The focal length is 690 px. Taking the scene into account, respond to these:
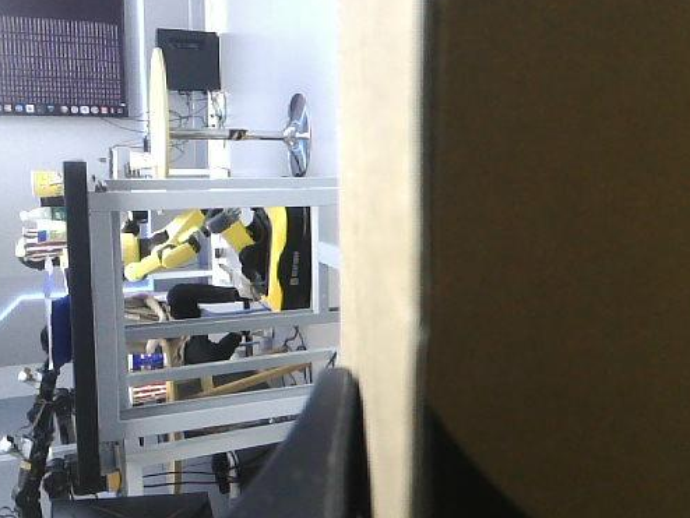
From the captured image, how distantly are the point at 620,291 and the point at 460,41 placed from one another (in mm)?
38

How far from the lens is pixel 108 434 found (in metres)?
1.19

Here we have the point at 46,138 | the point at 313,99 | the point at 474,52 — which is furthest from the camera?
the point at 46,138

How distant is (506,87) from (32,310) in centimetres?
475.0

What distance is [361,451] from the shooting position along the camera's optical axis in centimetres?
9.9

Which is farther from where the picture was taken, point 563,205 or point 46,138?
point 46,138

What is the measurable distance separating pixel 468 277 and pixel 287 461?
1.26 inches

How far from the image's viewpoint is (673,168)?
0.08 m

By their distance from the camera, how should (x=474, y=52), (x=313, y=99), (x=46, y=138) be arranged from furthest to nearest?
1. (x=46, y=138)
2. (x=313, y=99)
3. (x=474, y=52)

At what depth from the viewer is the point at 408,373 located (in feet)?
0.28

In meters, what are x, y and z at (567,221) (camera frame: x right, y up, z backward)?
(0.027, 0.005, -0.084)

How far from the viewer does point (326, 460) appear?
0.284 ft

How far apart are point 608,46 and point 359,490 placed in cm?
6.6

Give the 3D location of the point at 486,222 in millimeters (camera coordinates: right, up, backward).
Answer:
(17, 4, -82)

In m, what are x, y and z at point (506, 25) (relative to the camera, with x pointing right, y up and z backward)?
(0.018, 0.026, -0.077)

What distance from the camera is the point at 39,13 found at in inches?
166.52

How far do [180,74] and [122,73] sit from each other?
43.6cm

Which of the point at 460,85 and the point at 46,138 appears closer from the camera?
the point at 460,85

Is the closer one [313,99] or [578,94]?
[578,94]

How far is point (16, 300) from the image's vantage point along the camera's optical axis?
4.35 metres

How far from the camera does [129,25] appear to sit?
441.5 cm

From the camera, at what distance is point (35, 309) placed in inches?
173.15
